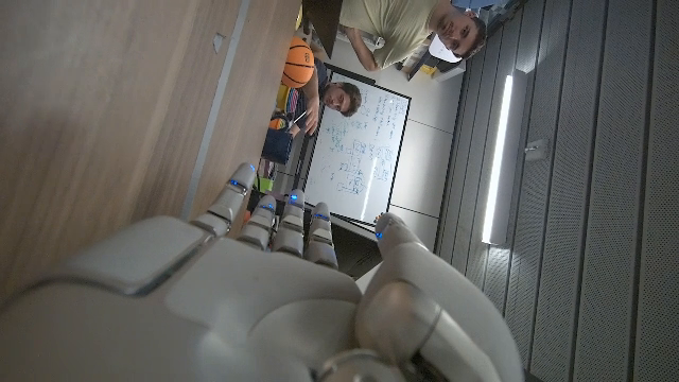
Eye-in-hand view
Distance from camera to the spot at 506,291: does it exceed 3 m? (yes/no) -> no
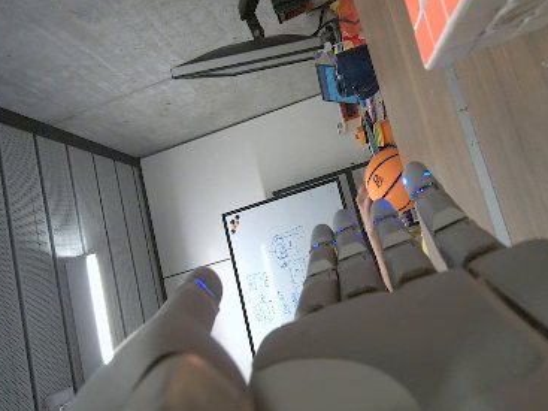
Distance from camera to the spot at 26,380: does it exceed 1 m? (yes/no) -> yes
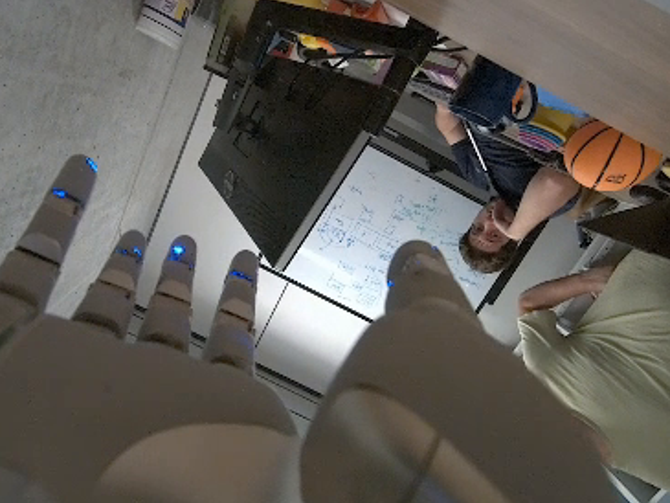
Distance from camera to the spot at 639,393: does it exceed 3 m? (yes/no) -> no
